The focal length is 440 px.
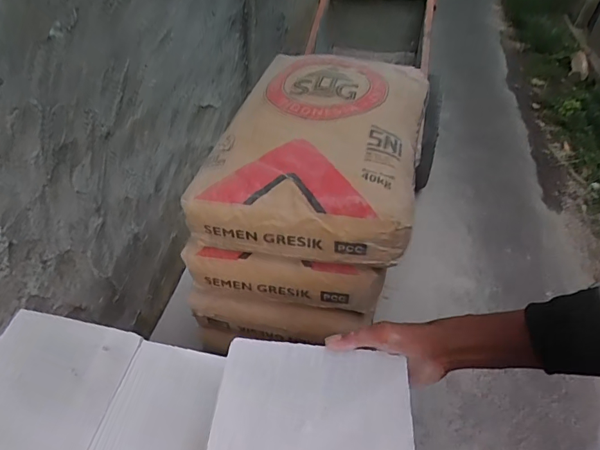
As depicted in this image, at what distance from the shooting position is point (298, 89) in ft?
2.859

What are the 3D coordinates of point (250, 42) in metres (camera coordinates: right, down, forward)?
(-0.165, -0.605, 1.468)

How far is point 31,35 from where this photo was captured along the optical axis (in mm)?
608

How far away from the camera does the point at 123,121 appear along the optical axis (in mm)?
878

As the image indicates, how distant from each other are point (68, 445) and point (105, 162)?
0.497m

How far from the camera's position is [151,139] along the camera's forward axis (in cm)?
99.6

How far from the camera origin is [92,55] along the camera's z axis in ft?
2.399

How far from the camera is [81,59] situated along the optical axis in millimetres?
714

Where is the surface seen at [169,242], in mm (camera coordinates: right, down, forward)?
(-356, 47, 1208)

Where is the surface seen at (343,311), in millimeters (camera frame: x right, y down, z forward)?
(78, 156, 799)

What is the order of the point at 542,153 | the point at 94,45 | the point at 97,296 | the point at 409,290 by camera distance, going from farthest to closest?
the point at 542,153 → the point at 409,290 → the point at 97,296 → the point at 94,45

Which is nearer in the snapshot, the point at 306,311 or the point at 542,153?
the point at 306,311

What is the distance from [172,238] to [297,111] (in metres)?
0.599

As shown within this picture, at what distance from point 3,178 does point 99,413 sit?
34.9cm

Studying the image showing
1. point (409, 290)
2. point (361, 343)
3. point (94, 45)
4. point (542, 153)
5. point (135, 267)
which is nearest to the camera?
point (361, 343)

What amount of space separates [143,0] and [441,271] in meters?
1.500

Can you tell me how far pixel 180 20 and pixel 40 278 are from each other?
62.9 cm

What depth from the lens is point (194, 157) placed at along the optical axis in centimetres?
125.9

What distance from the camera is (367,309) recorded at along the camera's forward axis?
0.776 metres

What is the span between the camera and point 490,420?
4.682ft

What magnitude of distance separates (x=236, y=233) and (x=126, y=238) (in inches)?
15.14

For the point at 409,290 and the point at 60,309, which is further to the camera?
the point at 409,290

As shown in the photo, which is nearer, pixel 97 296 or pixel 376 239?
pixel 376 239
